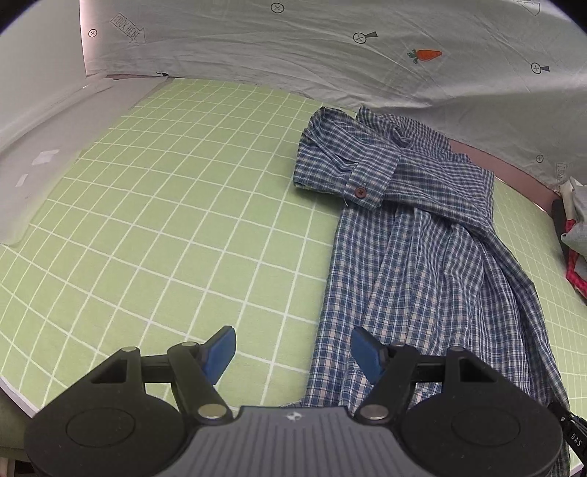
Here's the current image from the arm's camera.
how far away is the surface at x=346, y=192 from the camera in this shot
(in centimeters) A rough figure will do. 31 centimeters.
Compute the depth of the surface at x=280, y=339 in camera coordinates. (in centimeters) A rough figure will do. 23 centimeters.
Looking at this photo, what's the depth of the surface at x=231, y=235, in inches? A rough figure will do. 11 inches.
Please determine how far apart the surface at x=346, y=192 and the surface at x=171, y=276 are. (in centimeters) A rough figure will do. 21 centimeters.
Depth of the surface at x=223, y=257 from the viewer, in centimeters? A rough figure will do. 27 centimeters.
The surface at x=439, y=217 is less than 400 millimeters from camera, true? Yes.
